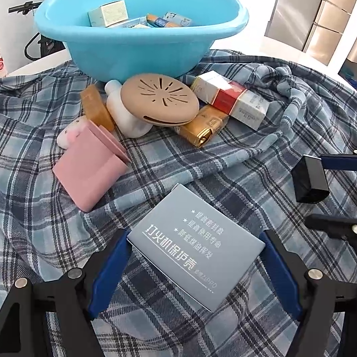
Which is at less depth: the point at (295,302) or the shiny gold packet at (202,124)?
the point at (295,302)
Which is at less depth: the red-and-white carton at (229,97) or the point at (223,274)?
the point at (223,274)
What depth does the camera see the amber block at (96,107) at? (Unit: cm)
19 cm
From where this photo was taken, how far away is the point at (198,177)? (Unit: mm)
178 mm
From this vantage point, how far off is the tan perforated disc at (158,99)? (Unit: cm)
19 cm
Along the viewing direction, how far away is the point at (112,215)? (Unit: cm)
16 cm
